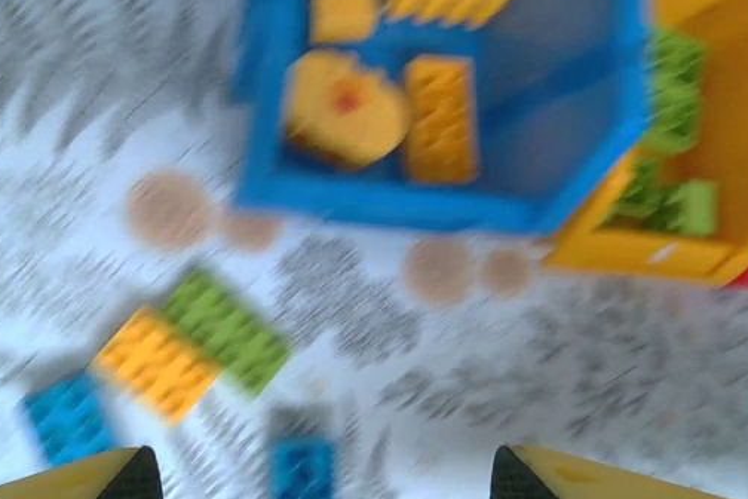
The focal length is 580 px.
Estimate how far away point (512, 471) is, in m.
0.08
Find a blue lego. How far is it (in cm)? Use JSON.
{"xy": [64, 413], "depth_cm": 25.1}
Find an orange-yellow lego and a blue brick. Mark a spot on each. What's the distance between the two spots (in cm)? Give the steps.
Orange-yellow lego: at (147, 357), depth ≈ 26.1 cm
Blue brick: at (302, 461), depth ≈ 27.3 cm
Gap in the image plane ≈ 8.6 cm
Depth gap = 27.3 - 26.1 = 1.2 cm
Total distance = sqrt(gap in the image plane^2 + depth gap^2) = sqrt(8.6^2 + 1.2^2) = 8.7 cm
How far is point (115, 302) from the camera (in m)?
0.28
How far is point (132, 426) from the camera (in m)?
0.28
